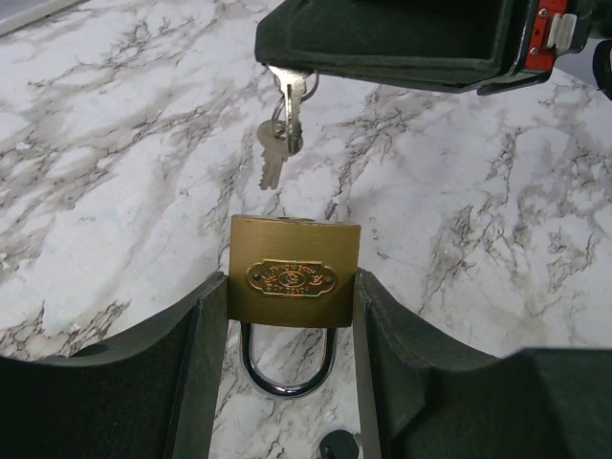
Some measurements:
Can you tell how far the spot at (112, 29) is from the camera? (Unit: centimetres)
About 42.4 centimetres.

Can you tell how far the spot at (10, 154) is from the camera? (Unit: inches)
About 12.7 inches.

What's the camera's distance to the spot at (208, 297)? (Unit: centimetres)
About 11.1 centimetres.

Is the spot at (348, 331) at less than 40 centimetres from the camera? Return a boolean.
True

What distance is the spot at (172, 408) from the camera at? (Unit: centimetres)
About 7.7 centimetres.

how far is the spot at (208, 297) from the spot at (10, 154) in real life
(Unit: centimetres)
About 32.5 centimetres.

